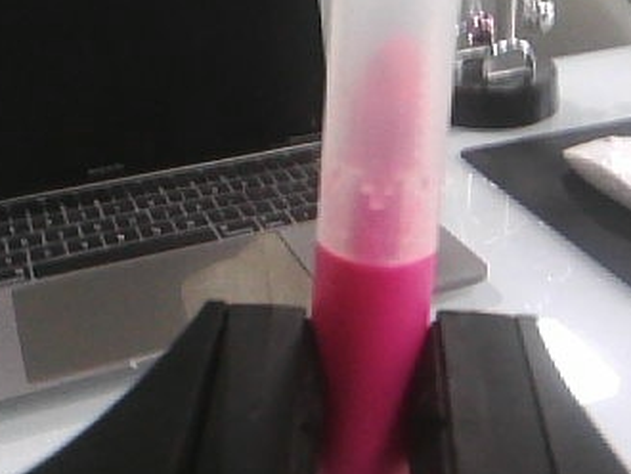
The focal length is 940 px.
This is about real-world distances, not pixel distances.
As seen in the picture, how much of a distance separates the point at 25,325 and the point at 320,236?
0.37m

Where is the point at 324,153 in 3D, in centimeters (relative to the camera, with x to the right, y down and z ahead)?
(0.1, -0.9, 10.6)

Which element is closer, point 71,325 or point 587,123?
point 71,325

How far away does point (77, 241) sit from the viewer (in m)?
0.52

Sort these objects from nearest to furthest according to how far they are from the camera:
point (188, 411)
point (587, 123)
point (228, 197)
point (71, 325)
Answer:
point (188, 411) → point (71, 325) → point (228, 197) → point (587, 123)

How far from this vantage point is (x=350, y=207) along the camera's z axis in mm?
104

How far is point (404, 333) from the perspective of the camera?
10.9 centimetres

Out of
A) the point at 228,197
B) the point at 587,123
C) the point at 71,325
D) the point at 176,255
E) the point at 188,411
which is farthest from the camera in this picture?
the point at 587,123

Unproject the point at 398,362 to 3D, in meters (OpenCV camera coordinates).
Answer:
(0.010, 0.015, 0.110)

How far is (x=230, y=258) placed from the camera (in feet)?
1.62

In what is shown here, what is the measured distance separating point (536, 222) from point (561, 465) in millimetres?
459

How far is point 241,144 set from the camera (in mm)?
623

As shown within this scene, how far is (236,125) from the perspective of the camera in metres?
0.62

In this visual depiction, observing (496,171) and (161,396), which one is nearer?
(161,396)

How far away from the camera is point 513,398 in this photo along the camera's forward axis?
0.10 metres

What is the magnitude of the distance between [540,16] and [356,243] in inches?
24.17

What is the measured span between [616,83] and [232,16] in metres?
0.34

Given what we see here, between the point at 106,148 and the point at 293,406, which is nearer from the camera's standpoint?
the point at 293,406

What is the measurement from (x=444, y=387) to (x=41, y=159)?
1.705 ft

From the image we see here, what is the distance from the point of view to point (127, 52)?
0.58 metres

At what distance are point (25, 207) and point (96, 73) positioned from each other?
91 millimetres

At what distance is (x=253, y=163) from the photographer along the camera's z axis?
0.61 m

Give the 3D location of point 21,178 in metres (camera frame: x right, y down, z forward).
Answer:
(-0.178, -0.036, 0.582)
